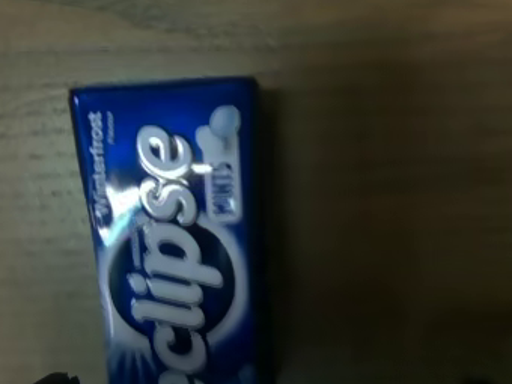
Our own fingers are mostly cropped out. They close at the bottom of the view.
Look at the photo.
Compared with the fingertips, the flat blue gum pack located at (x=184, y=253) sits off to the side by 0.019m left.
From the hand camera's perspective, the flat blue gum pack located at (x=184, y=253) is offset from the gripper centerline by 0.020m up.
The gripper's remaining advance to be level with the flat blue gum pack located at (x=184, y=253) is 0.015m.
